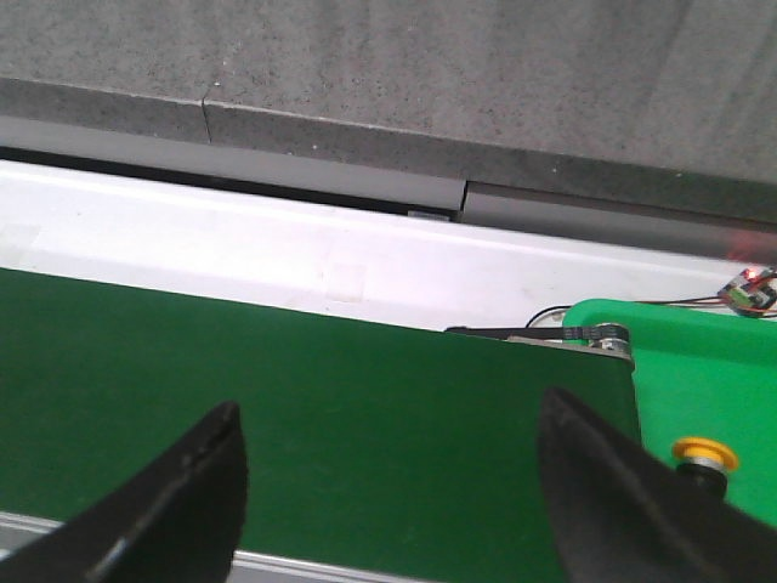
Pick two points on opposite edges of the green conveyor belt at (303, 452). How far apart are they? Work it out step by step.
Actual size ≈ 13.8 cm
Edge pixels: (289, 555), (323, 318)
Size in the image = √((323 − 289)² + (555 − 318)²) = 239 px
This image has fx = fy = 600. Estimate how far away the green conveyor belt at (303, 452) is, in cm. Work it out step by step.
Depth = focal length × actual size / size in the image = 600 × 13.8 / 239 = 34.6 cm
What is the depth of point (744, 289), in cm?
49.6
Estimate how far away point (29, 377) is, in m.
0.339
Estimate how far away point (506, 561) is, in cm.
29.2
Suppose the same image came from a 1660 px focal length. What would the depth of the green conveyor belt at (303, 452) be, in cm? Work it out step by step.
Depth = focal length × actual size / size in the image = 1660 × 13.8 / 239 = 95.8 cm
